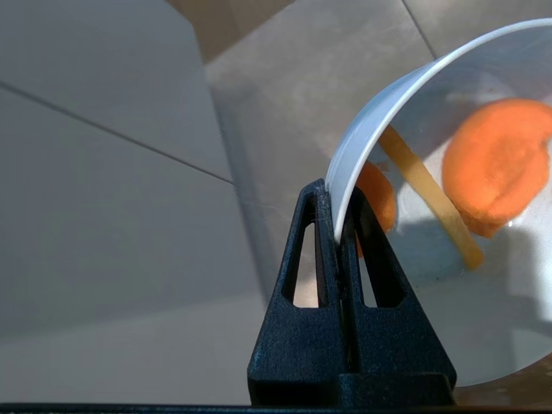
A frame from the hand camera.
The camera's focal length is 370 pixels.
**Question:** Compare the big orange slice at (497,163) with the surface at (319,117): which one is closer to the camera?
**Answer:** The closer one is the big orange slice at (497,163).

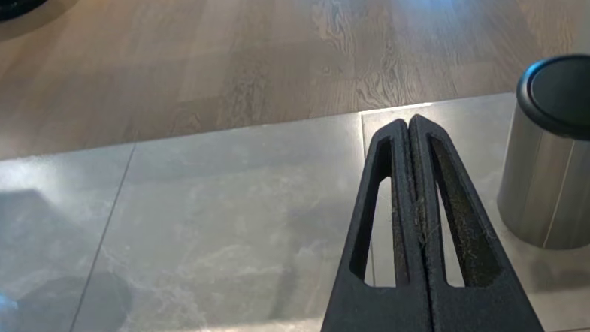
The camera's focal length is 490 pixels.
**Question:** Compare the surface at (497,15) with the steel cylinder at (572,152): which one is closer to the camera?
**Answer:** The closer one is the steel cylinder at (572,152).

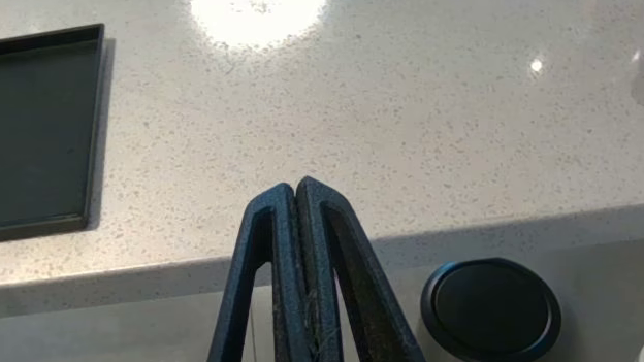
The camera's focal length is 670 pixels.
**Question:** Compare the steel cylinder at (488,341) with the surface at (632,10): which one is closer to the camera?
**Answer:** The closer one is the surface at (632,10).

